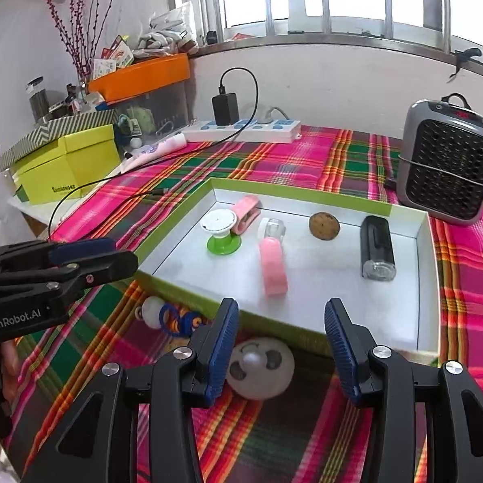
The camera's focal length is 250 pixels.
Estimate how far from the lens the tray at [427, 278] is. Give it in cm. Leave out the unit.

17.3

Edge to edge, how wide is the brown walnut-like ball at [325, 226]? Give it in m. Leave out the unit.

0.031

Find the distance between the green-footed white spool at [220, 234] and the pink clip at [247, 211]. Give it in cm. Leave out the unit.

3.9

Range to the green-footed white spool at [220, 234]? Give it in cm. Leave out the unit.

22.1

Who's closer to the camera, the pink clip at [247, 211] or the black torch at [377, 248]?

black torch

